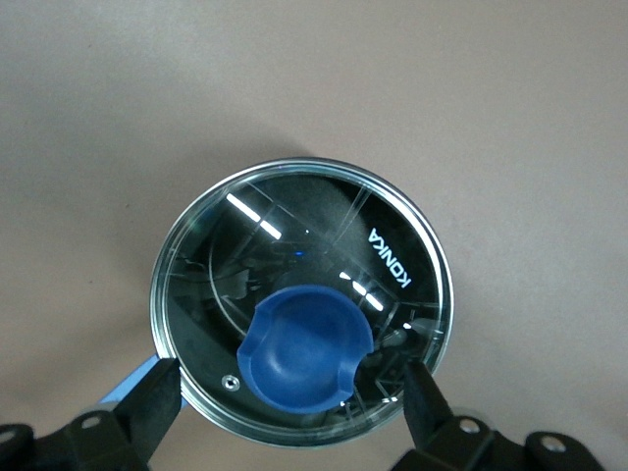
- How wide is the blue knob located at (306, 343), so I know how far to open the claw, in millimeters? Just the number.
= 53
